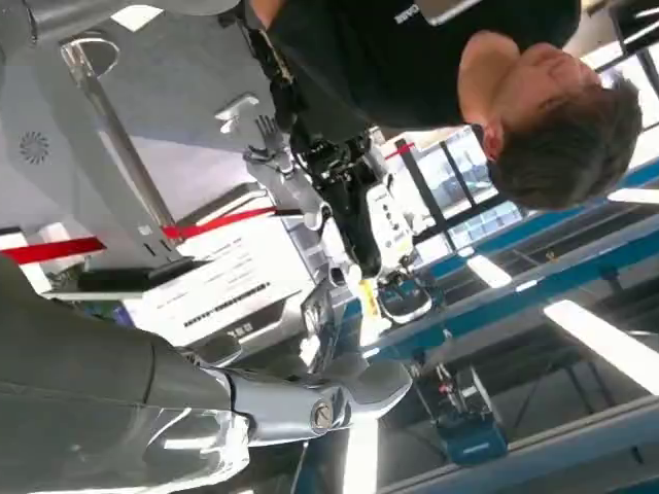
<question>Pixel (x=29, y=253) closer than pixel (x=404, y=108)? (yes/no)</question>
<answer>No</answer>
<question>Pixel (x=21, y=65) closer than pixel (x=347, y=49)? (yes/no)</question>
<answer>No</answer>
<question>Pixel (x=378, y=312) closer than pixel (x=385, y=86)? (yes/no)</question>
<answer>No</answer>
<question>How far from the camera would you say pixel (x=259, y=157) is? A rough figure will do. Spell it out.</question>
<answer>Eighty-five inches</answer>
